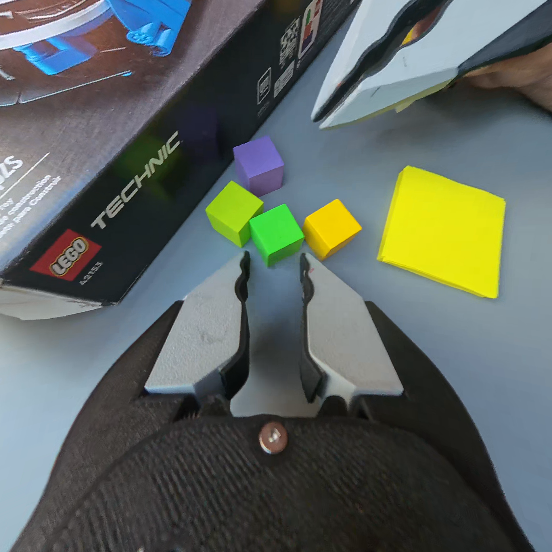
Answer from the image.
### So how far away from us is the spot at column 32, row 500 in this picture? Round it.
12 centimetres.

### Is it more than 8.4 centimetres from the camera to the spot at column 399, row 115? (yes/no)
Yes.

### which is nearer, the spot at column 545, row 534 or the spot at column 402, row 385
The spot at column 402, row 385.

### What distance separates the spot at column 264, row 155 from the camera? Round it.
15 centimetres.

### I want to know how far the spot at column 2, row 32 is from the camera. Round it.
10 centimetres.

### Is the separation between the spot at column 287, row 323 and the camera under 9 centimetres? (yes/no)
No.

